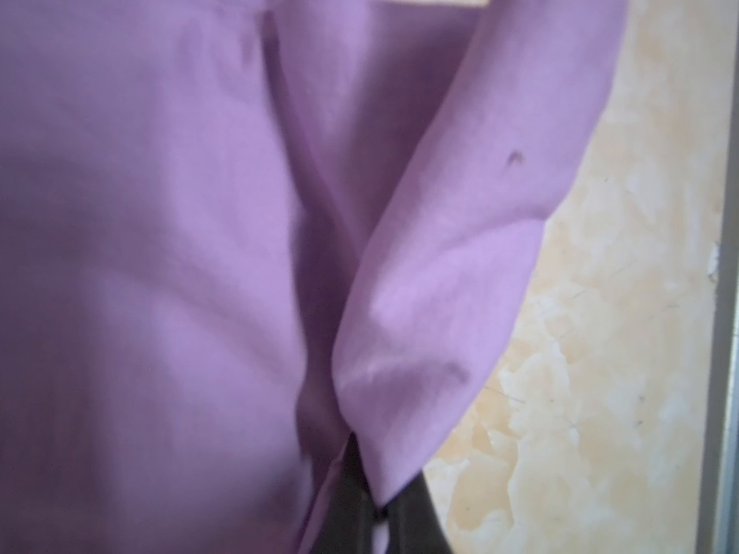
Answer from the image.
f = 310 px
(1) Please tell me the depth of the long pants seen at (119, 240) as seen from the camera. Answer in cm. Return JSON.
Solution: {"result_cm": 7.1}
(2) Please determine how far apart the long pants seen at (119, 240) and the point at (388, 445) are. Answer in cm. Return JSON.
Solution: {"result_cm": 7.7}
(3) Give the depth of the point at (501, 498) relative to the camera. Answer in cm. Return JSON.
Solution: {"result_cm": 11.7}
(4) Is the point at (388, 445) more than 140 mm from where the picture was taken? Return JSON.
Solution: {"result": false}
